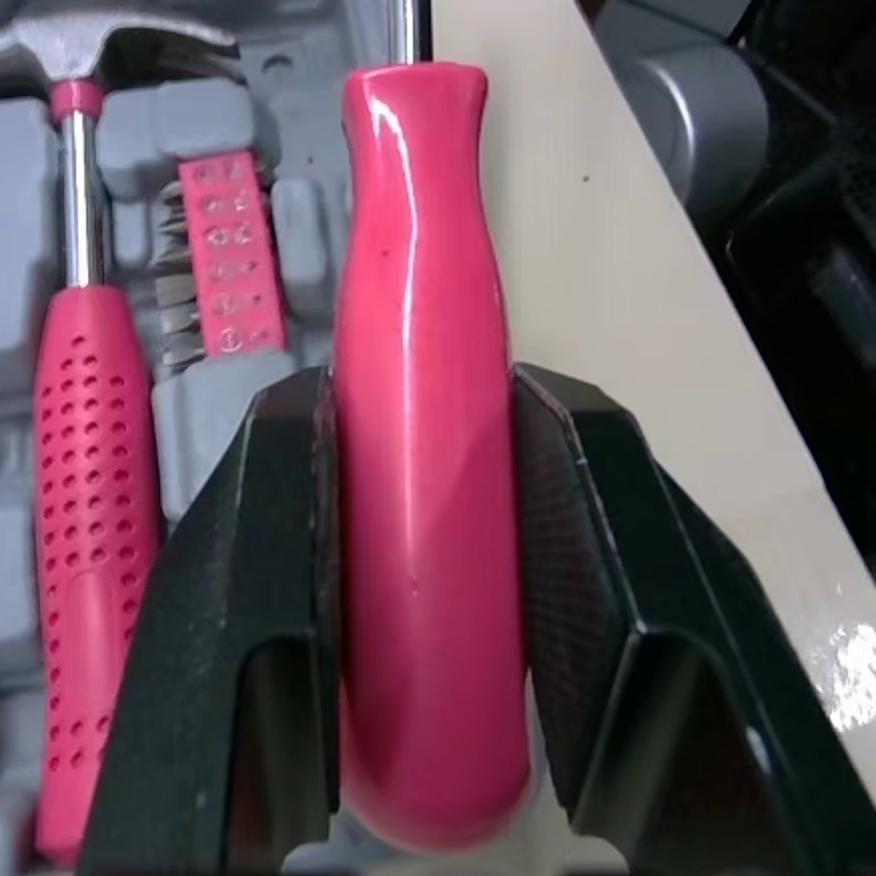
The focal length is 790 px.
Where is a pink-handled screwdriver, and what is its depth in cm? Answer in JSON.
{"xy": [431, 682], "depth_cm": 7.4}
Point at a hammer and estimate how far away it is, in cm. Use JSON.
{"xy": [97, 522], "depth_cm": 13.1}
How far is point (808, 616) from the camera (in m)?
0.144
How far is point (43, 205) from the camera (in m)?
0.163
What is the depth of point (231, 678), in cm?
5.6
